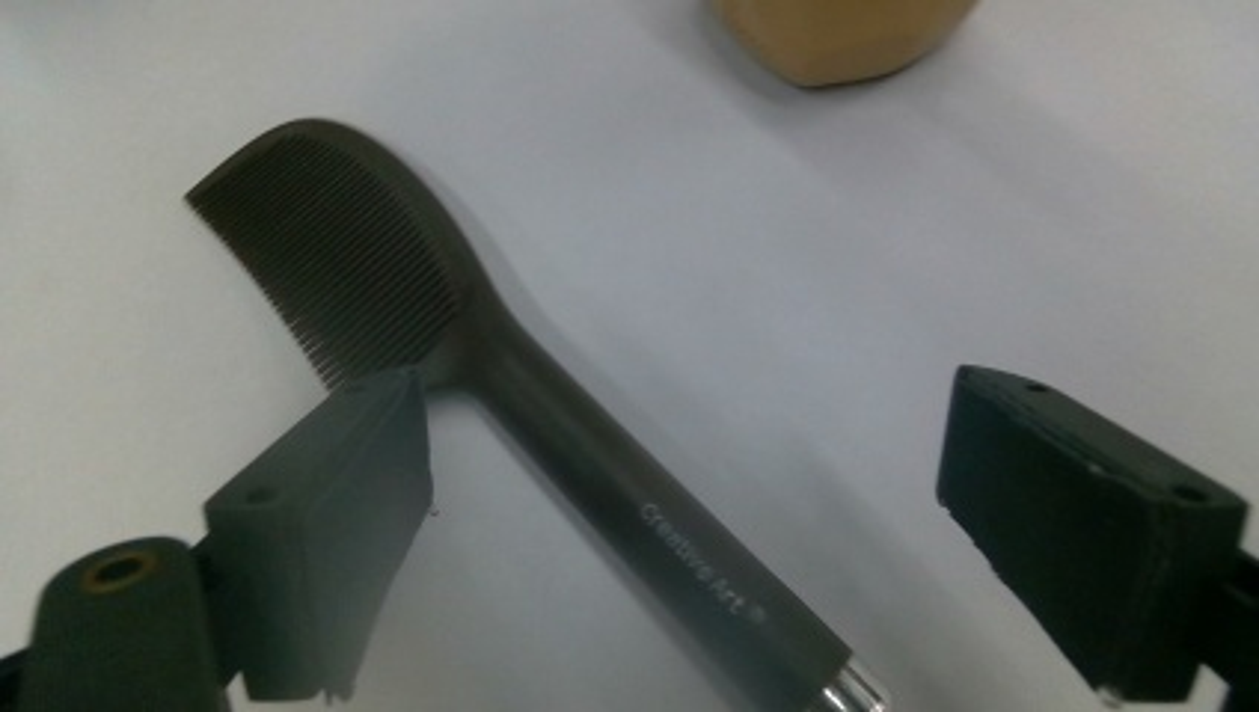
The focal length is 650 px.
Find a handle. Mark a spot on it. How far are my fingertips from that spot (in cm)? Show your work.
Where the fingertips would meet: pixel (679, 392), depth: about 11.2 cm
Handle: pixel (776, 648), depth: about 10.7 cm
Forward = object depth - fingertip depth = 10.7 - 11.2 = -0.5 cm
Right of the fingertips: about 1.6 cm
Down from the fingertips: about 4.2 cm
Straight-line distance = sqrt(forward^2 + right^2 + down^2) = sqrt((-0.5)^2 + 1.6^2 + 4.2^2) = 4.5 cm
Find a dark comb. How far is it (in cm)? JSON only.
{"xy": [342, 235], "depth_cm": 17.4}
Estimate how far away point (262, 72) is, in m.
0.213
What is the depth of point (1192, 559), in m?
0.063
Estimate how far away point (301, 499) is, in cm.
6.3
